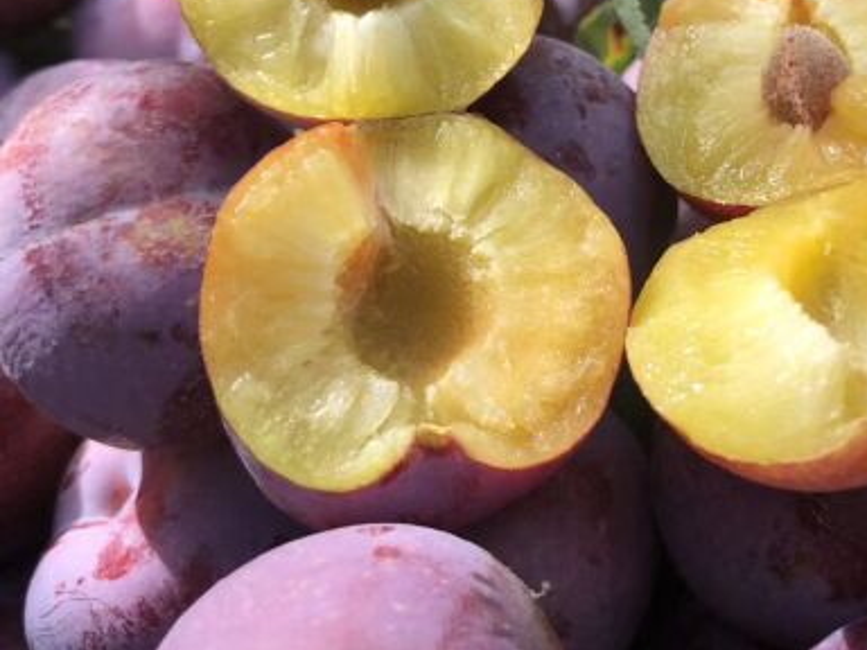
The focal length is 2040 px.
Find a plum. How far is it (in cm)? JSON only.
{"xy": [362, 637], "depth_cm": 18.3}
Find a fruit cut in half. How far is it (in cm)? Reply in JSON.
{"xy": [861, 326], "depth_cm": 20.3}
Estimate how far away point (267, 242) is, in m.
0.21
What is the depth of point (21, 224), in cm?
22.4
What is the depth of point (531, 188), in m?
0.21
